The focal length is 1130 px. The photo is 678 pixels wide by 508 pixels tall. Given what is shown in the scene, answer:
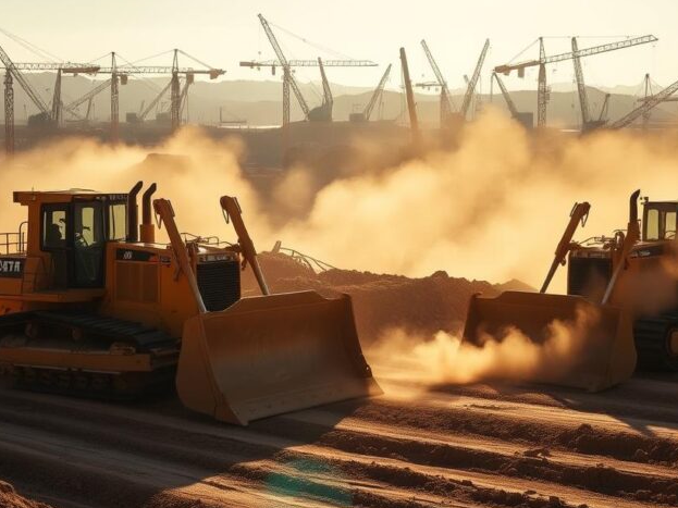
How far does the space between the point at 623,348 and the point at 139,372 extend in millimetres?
7113

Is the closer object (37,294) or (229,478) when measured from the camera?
(229,478)

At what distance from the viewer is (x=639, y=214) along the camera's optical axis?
3497 centimetres

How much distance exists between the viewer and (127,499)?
12.1 m

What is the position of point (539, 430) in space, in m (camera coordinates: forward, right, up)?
(14.46, 2.55, -2.25)

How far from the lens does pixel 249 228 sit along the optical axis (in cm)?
4625

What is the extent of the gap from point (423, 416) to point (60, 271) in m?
6.22

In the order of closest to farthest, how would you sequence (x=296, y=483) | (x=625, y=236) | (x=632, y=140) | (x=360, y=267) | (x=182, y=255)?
(x=296, y=483) < (x=182, y=255) < (x=625, y=236) < (x=360, y=267) < (x=632, y=140)

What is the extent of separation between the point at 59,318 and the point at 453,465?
269 inches

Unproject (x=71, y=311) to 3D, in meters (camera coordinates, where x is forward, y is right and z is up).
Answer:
(17.43, -4.13, -0.89)

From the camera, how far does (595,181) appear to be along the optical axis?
1506 inches

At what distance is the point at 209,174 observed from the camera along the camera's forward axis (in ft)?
160

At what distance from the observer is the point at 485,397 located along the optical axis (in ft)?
54.4

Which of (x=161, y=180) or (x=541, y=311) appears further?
(x=161, y=180)

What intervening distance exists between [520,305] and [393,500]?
24.1 feet

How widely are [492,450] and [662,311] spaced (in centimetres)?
703

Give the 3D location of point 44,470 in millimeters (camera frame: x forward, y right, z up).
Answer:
(13034, -3401, -2498)

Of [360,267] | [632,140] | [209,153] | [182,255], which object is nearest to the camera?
[182,255]

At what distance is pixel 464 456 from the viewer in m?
13.3

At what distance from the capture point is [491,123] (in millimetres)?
51797

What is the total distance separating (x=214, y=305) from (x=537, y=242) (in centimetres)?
1794

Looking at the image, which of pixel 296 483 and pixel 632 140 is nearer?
pixel 296 483

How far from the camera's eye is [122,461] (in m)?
13.4
